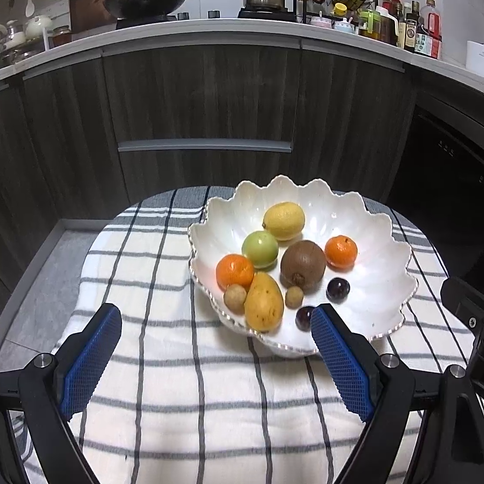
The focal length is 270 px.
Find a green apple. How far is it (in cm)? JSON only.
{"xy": [259, 248], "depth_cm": 32.4}
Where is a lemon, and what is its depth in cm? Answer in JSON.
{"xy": [285, 220], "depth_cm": 34.9}
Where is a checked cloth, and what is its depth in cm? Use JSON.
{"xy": [175, 373], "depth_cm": 24.8}
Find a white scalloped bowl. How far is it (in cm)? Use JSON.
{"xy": [371, 294], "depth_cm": 29.5}
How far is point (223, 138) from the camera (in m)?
0.815
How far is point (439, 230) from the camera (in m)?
0.552
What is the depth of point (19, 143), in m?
0.752
